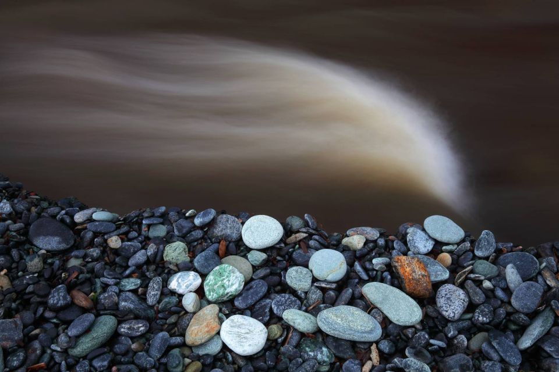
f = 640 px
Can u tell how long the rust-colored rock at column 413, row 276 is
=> Roughly 2.8in
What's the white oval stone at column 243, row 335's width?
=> Roughly 2.5in
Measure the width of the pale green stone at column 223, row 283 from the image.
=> Roughly 1.9in
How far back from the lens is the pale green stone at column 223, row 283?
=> Roughly 36.0in
